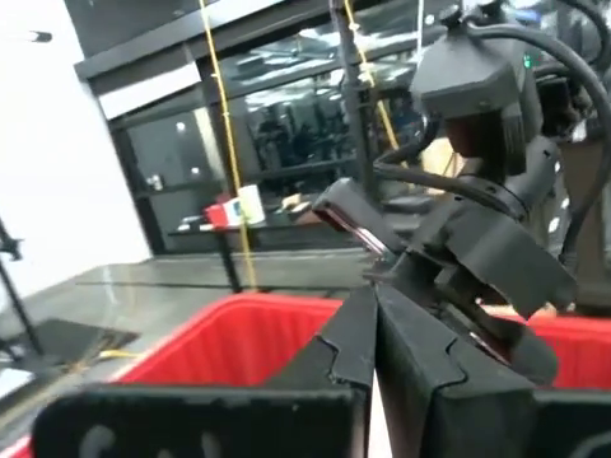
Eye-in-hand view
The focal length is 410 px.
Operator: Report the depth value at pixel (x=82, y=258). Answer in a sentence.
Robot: Relative to the camera, pixel (x=82, y=258) sits at a depth of 4.375m.
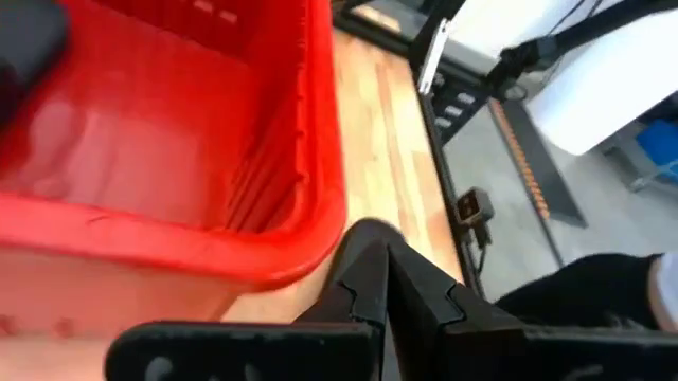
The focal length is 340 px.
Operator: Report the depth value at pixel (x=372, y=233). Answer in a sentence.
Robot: Relative to the camera, pixel (x=372, y=233) sits at a depth of 0.401m.
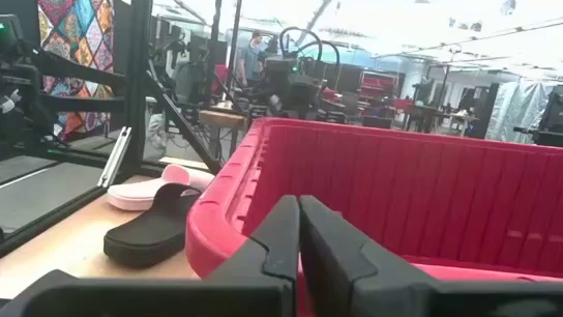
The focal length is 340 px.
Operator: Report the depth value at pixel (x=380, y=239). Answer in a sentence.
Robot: Relative to the camera, pixel (x=380, y=239) sits at a depth of 0.558m.
